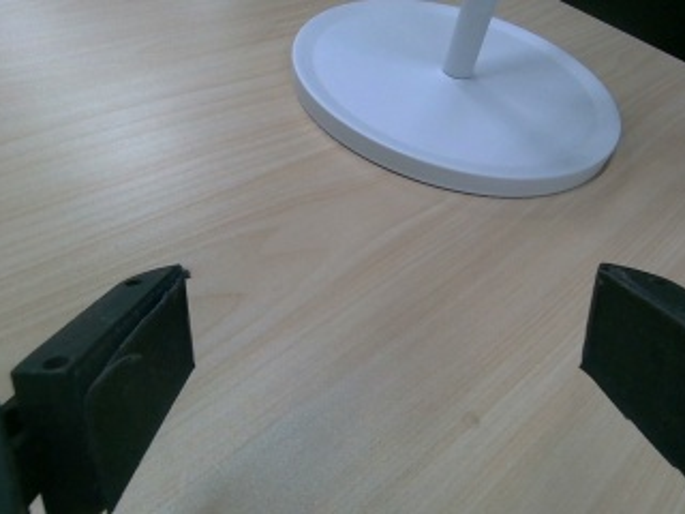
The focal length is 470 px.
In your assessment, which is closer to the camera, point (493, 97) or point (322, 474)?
point (322, 474)

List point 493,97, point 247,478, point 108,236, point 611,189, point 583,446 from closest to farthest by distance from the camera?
1. point 247,478
2. point 583,446
3. point 108,236
4. point 611,189
5. point 493,97

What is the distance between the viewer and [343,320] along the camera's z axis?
0.177m

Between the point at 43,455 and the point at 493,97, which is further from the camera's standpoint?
the point at 493,97

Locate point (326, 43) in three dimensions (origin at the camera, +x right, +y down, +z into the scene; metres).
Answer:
(-0.010, -0.134, 0.292)

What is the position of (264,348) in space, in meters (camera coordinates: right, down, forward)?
(-0.028, 0.032, 0.164)

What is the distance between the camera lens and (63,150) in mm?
213

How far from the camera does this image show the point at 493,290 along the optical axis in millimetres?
197

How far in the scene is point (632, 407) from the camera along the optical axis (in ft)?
0.262

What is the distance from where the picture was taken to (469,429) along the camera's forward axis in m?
0.156

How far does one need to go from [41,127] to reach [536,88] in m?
0.281

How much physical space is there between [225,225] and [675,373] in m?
0.166

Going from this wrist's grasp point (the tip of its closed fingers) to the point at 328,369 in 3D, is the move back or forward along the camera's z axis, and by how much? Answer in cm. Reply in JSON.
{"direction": "forward", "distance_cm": 4.9}

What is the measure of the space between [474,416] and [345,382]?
0.046m

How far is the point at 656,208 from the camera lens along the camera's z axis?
25.1 centimetres

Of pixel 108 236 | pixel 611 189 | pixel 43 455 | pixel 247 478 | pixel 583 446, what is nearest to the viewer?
pixel 43 455

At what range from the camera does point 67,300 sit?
6.49 inches

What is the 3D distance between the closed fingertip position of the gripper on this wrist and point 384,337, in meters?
0.065

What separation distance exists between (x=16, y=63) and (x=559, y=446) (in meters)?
0.318

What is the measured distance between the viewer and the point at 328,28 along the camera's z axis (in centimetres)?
30.4

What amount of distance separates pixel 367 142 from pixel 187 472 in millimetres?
167

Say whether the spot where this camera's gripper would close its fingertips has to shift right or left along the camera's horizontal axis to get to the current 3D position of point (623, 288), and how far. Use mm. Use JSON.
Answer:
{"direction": "right", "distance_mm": 38}

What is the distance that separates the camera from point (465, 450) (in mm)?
151

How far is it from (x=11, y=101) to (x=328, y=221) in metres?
0.171

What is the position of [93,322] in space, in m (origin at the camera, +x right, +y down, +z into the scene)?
(-0.038, 0.010, 0.070)

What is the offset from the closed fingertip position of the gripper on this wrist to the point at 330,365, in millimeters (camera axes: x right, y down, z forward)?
(-14, 31, 50)

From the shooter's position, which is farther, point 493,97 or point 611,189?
point 493,97
